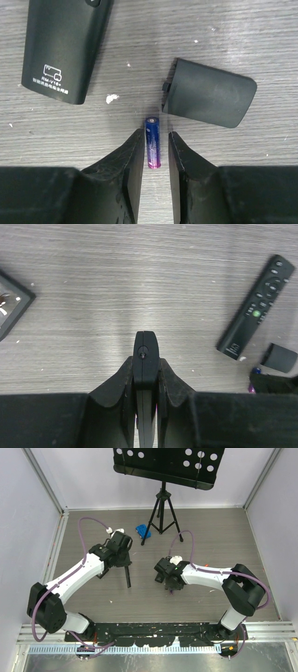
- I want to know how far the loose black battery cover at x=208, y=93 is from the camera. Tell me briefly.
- 0.130 m or so.
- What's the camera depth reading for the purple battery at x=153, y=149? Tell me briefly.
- Depth: 0.154 m.
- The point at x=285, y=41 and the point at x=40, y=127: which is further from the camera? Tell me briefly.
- That would be the point at x=40, y=127.
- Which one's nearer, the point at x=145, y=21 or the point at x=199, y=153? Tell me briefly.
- The point at x=145, y=21.
